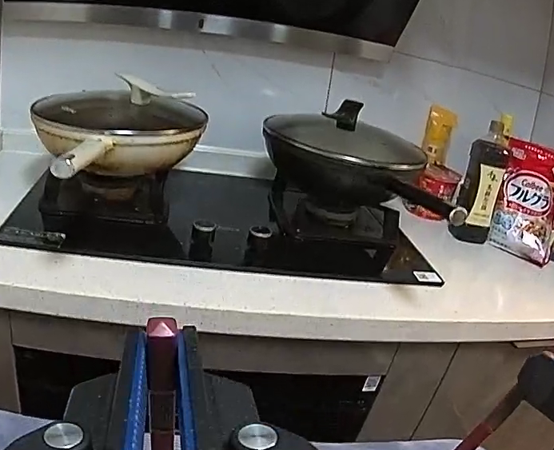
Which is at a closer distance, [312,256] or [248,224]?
[312,256]

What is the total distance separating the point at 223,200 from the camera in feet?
3.266

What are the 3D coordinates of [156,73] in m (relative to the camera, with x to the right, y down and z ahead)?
(-0.270, -0.351, 1.075)

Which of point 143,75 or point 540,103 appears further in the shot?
point 540,103

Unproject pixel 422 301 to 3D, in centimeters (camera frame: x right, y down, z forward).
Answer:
(24.2, 12.3, 77.6)

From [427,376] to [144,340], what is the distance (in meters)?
0.784

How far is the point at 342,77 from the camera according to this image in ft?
3.801

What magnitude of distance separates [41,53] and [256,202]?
1.996ft

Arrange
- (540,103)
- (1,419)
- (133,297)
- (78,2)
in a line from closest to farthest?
1. (1,419)
2. (133,297)
3. (78,2)
4. (540,103)

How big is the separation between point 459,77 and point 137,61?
0.827 m

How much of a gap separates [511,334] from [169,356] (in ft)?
2.671

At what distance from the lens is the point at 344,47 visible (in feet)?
3.519

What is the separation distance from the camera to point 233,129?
3.809 feet

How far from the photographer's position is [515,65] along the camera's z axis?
4.019 feet

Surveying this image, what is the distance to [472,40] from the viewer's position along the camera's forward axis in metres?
1.178

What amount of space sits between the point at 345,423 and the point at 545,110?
1031 mm

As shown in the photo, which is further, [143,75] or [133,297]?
[143,75]

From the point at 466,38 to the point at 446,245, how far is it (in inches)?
22.13

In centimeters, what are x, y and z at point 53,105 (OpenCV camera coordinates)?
(-38.4, -21.1, 77.9)

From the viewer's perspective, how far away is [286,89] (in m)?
1.145

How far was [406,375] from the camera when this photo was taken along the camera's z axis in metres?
0.791

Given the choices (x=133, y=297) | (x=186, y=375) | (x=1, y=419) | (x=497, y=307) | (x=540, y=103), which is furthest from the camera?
(x=540, y=103)

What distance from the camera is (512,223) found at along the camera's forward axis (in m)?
1.041
